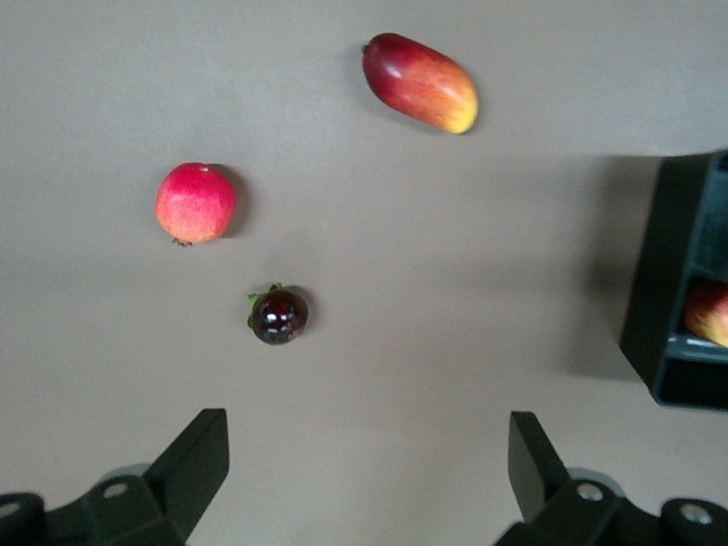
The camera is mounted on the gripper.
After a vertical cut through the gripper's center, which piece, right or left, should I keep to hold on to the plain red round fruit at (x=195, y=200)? left
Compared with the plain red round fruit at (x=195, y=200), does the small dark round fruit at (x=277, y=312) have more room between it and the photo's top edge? yes
